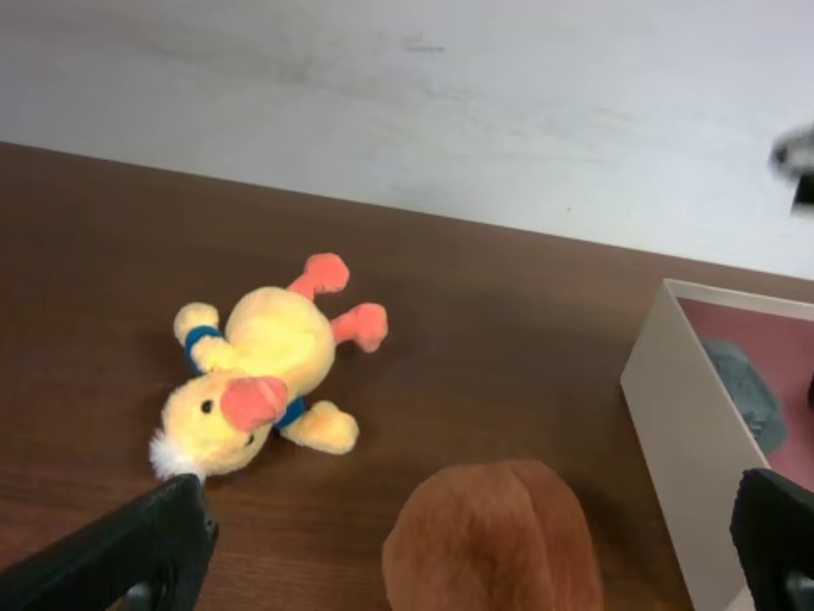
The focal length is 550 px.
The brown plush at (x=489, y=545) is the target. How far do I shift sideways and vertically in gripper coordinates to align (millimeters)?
Right by 4 mm and down by 85 mm.

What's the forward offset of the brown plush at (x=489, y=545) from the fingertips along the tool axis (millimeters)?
Approx. 63 mm.

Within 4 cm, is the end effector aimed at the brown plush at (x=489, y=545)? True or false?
False.

